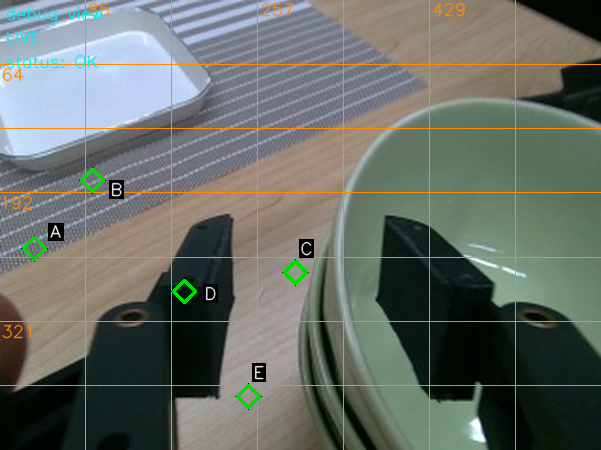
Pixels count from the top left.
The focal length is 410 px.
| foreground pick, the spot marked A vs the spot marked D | spot marked D |
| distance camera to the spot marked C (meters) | 0.218 |
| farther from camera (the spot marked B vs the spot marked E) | spot marked B |
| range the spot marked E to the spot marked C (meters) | 0.067 |
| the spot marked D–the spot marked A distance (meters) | 0.189 |
